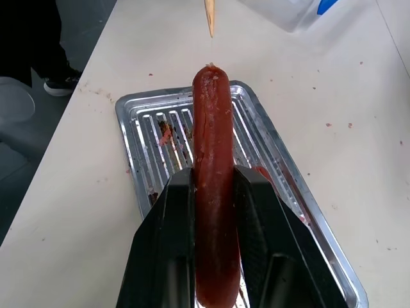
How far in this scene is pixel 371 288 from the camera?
188 millimetres

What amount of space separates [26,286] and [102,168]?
0.303 ft

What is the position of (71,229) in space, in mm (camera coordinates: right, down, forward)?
(-94, 55, 181)

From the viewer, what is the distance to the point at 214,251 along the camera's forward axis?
0.082 metres

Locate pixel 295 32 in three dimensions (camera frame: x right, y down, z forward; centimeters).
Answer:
(13.4, -17.1, 35.4)

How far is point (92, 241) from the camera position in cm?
18.0

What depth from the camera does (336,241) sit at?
0.200 metres

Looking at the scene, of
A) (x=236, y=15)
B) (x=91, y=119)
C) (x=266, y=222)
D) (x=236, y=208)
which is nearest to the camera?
(x=266, y=222)

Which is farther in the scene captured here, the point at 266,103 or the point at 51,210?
the point at 266,103

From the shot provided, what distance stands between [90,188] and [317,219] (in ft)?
0.609

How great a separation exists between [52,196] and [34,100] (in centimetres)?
24.6

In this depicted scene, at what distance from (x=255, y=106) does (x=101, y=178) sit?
160 mm

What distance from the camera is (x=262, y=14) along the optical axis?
0.356 metres

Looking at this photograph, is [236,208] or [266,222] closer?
[266,222]

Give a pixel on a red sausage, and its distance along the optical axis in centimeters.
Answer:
(213, 148), 9.3 centimeters

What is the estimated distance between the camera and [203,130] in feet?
0.316

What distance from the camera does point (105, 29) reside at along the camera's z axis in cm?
28.9

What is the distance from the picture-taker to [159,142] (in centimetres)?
22.6
